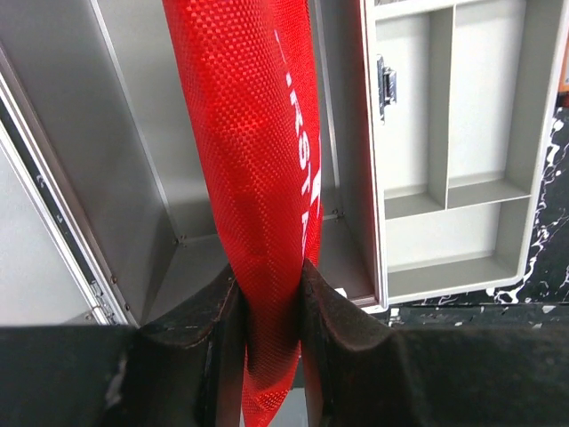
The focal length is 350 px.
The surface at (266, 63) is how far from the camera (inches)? 2.8 in
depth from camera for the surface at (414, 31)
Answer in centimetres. 24.2 cm
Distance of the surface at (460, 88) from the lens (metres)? 0.261 m
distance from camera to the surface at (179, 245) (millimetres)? 307 mm
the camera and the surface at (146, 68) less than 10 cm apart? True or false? false
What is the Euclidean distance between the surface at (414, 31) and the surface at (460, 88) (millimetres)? 57 mm
